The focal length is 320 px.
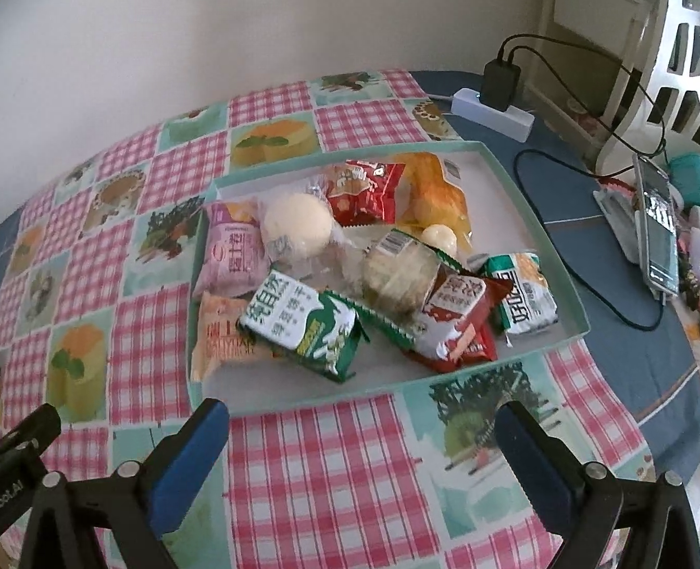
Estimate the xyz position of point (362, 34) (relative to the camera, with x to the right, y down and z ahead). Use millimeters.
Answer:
(17, -418, 415)

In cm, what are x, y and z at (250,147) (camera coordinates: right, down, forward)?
(-12.6, -17.6, 36.9)

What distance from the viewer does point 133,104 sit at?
0.407 m

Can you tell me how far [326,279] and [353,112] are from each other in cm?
28.7

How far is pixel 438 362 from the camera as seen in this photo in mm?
183

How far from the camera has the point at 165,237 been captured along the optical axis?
30.4 centimetres

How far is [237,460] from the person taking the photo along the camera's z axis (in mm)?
185

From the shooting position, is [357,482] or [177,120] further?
[177,120]

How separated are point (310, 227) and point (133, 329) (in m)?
0.194

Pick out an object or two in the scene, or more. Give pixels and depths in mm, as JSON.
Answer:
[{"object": "white power strip", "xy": [508, 122], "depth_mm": 353}, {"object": "orange packet", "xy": [432, 190], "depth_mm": 249}, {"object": "shallow teal-rimmed tray", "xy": [492, 211], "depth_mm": 287}, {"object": "checked cake-print tablecloth", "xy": [327, 471], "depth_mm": 178}, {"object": "pink packet", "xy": [234, 253], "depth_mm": 234}, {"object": "green-and-white packet", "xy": [307, 325], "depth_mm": 179}]

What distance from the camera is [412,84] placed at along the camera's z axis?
0.433 m

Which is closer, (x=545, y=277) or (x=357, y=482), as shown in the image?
(x=357, y=482)

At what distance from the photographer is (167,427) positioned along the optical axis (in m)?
0.201

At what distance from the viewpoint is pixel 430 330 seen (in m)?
0.194

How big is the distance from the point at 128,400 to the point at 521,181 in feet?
1.487

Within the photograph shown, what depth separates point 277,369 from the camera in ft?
0.717

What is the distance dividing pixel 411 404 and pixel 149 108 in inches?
23.78
